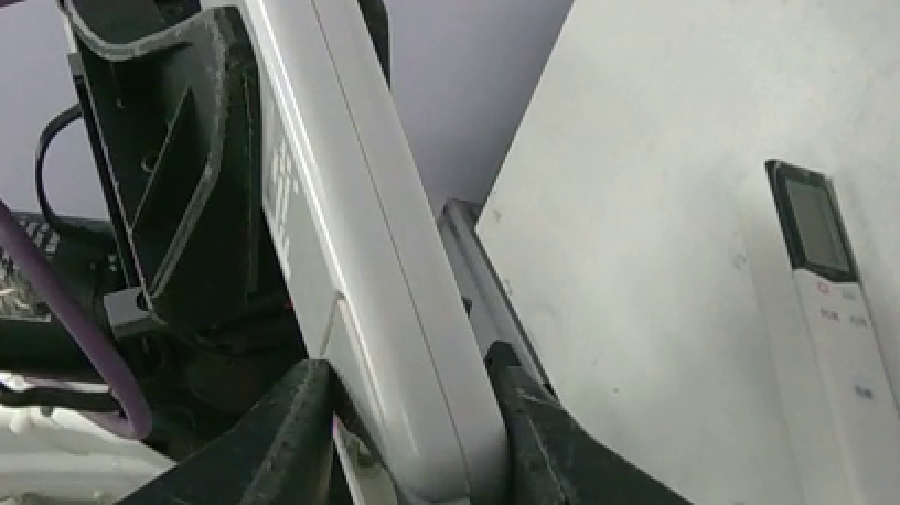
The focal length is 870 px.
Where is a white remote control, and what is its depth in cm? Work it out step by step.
Location: (834, 387)
Edge pixels: (772, 360), (875, 332)
Apparent size = √((875 - 772)² + (360 - 332)²) = 107 px
Real size ≈ 3.6 cm
Distance = focal length × real size / apparent size = 870 × 3.6 / 107 = 29.3 cm
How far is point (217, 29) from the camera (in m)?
0.153
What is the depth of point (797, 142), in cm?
36.5
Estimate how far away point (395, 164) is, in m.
0.122
